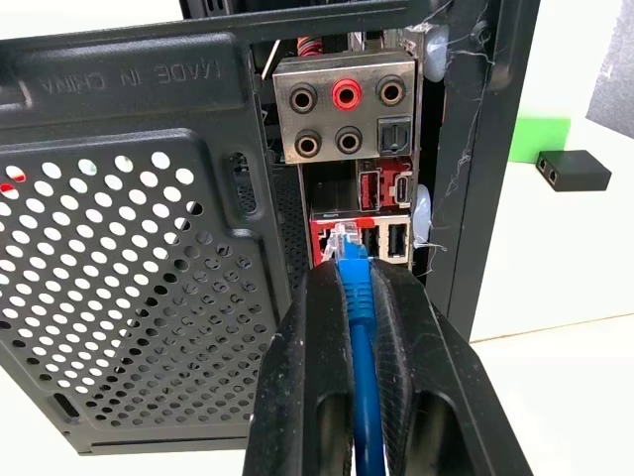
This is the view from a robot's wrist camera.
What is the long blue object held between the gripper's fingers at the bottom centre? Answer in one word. Cable
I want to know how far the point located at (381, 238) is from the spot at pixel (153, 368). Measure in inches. 4.3 inches
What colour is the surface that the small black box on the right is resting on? White
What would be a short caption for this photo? Gripper holding a cable at computer ports
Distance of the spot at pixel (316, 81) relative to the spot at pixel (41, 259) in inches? 4.2 inches
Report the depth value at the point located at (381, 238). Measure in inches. 5.2 inches
